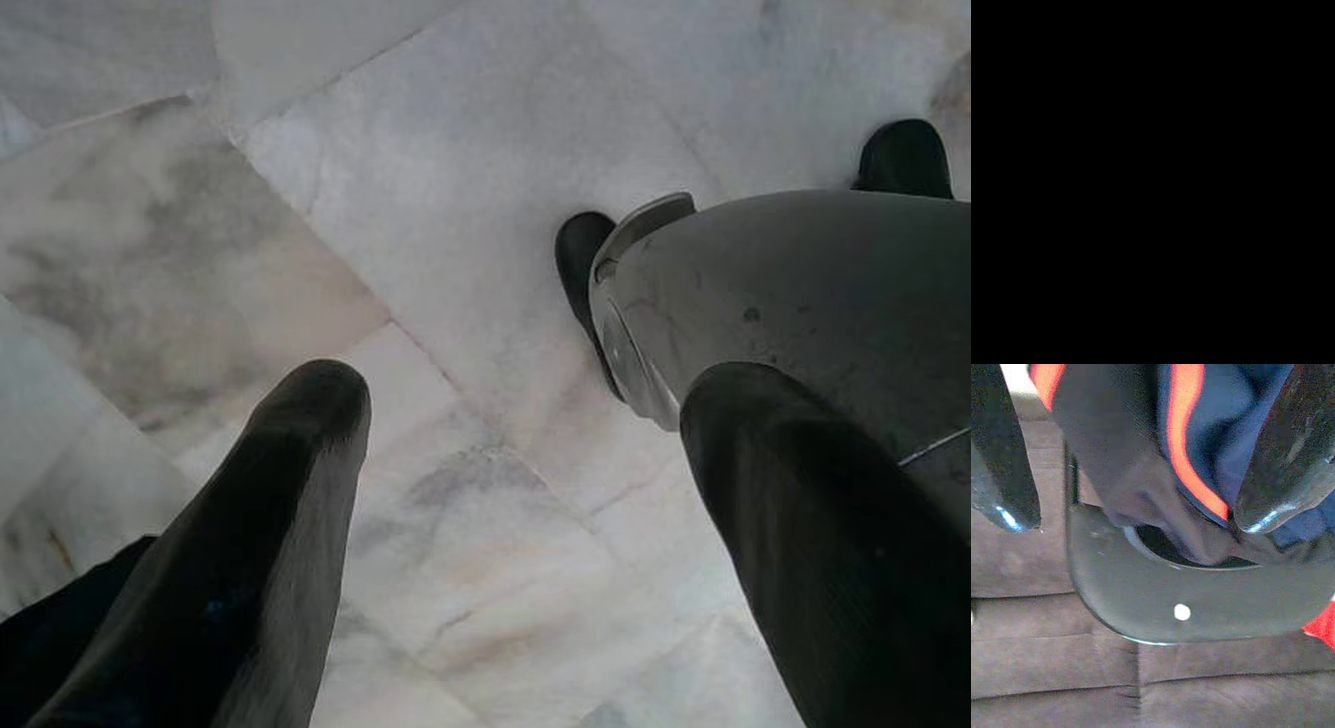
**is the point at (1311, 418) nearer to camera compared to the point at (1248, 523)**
Yes.

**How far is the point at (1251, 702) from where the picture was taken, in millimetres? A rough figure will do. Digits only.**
908

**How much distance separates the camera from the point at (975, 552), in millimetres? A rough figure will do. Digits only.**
674

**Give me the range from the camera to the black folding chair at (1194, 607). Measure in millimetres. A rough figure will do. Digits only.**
406

